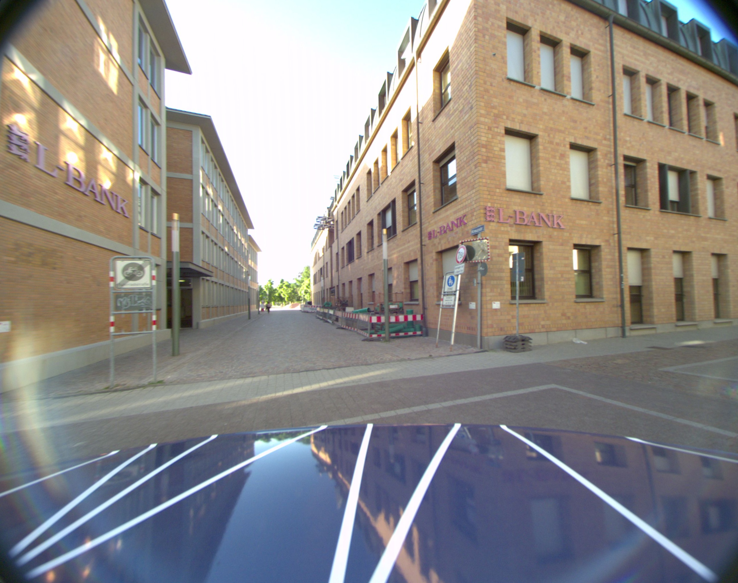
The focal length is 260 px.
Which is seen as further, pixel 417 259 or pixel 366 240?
pixel 366 240

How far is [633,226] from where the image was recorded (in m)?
10.4

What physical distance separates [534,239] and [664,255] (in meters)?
7.41

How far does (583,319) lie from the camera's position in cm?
937

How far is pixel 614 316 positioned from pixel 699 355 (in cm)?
277

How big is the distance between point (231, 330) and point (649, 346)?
65.0ft

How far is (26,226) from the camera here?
5567mm

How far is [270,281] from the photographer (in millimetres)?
79630

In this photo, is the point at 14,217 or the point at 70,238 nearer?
the point at 14,217

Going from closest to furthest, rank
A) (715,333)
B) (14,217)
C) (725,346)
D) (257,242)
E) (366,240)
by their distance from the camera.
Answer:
1. (14,217)
2. (725,346)
3. (715,333)
4. (366,240)
5. (257,242)

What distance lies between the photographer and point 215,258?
2154cm

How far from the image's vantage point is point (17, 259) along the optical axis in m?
5.46

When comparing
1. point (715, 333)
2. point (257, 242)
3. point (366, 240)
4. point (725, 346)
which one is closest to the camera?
point (725, 346)

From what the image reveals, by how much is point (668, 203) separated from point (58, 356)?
21833mm

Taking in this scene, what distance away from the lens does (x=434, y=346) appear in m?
9.44

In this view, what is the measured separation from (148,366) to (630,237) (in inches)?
688

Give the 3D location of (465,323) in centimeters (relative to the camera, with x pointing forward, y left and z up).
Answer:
(887, -324, -100)

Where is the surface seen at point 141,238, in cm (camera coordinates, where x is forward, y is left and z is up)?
(1023, 906, 219)

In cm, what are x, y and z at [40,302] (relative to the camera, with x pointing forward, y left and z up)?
(598, 761, -19)

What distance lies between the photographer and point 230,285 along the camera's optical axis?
2644 centimetres

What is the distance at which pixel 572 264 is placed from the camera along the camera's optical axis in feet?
30.4

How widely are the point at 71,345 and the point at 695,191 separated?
2436cm

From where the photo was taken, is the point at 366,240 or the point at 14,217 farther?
the point at 366,240
